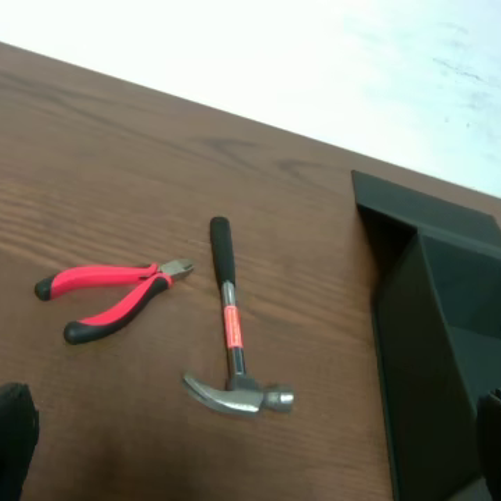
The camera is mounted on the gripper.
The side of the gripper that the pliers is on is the left.
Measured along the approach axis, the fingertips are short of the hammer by 13 centimetres.
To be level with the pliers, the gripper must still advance 21 centimetres.
